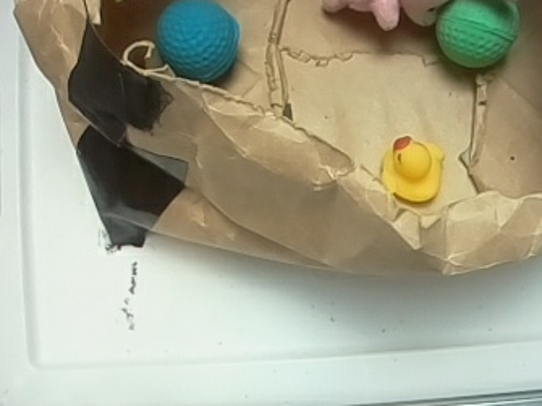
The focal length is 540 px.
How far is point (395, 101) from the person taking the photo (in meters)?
0.298

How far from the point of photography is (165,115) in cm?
19.7

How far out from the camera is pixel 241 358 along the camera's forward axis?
27.3 centimetres

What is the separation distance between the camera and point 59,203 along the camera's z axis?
0.298 metres

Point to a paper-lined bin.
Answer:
(300,203)

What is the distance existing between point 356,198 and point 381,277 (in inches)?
4.11

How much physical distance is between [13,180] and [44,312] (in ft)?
0.246

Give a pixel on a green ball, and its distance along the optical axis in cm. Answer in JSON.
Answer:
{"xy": [478, 28], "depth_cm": 25.9}

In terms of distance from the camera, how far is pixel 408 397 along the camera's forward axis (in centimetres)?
26.2

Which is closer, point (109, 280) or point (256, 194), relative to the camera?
point (256, 194)

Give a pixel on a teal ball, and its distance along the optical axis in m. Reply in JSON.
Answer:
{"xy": [198, 39], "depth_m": 0.269}

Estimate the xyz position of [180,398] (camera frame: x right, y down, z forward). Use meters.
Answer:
(-0.048, 0.101, 0.271)

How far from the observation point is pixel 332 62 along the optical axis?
11.99 inches

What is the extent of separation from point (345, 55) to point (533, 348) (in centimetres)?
18.8

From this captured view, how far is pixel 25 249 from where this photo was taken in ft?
0.963

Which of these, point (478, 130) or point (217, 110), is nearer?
point (217, 110)

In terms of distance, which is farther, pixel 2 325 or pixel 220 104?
pixel 2 325

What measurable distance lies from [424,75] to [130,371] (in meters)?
0.226

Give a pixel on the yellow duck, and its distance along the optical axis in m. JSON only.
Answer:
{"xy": [413, 169], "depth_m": 0.268}

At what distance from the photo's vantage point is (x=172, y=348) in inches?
10.92

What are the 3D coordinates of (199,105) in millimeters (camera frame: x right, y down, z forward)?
(-24, -33, 190)
